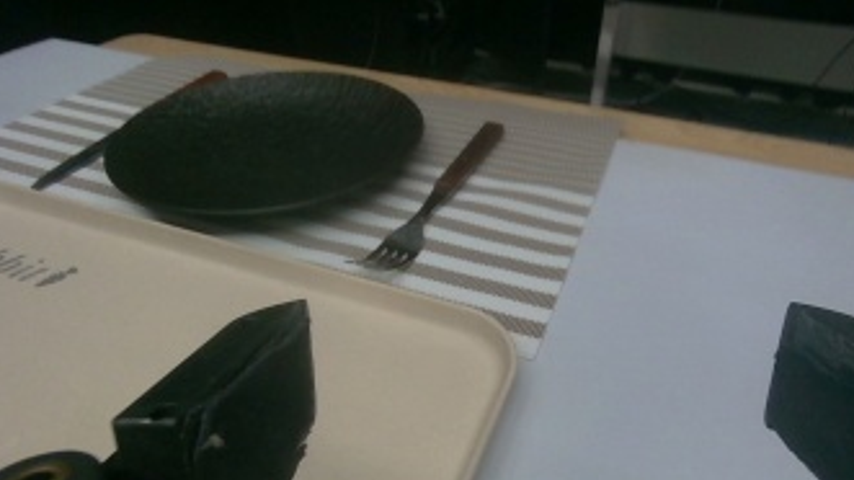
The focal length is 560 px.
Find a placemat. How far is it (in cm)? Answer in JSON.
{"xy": [506, 230], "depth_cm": 34.1}
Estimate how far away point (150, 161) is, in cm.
36.6
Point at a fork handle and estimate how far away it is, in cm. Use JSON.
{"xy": [478, 148], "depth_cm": 39.9}
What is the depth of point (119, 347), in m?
0.263
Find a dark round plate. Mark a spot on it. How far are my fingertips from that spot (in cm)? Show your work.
Where the fingertips would meet: pixel (528, 344), depth: about 11.2 cm
Dark round plate: pixel (261, 143), depth: about 40.1 cm
Ahead = object depth - fingertip depth = 40.1 - 11.2 = 28.9 cm
Right of the fingertips: about -16.8 cm
Down from the fingertips: about -12.3 cm
Straight-line distance = sqrt(ahead^2 + right^2 + down^2) = sqrt(28.9^2 + (-16.8)^2 + (-12.3)^2) = 35.6 cm
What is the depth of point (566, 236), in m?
0.339
